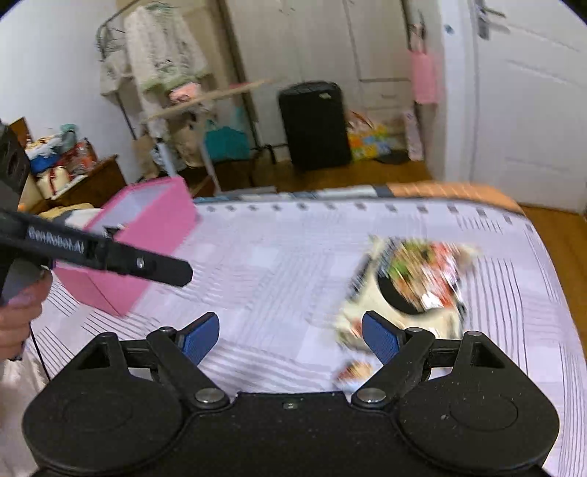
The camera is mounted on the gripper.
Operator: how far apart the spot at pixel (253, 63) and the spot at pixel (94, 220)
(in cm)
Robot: 142.2 centimetres
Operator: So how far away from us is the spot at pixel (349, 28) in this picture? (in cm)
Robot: 116.7 centimetres
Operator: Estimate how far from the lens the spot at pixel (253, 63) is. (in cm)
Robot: 136.8 centimetres
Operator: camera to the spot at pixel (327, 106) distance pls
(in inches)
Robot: 52.9 inches
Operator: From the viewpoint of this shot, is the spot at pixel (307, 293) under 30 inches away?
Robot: yes
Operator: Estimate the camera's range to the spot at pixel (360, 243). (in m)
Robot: 0.390 metres
